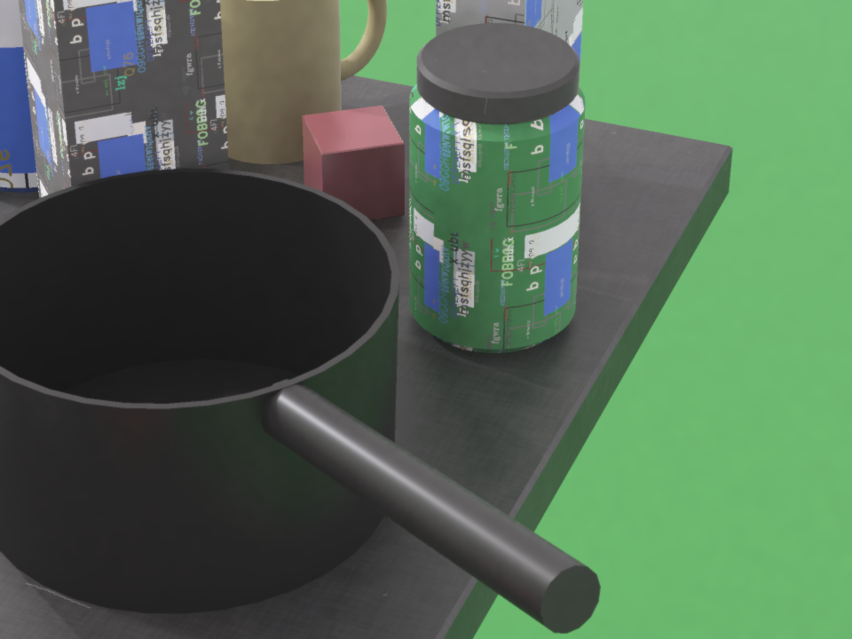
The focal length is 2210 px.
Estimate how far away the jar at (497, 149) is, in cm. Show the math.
Real size ≈ 14.1 cm
Edges: (497, 23), (497, 352)
Size in the image = 352 - 23 = 329 px
Distance = focal length × real size / size in the image = 2210 × 14.1 / 329 = 94.7 cm
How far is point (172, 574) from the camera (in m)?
0.808
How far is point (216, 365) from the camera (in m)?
0.948
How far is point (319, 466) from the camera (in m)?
0.749
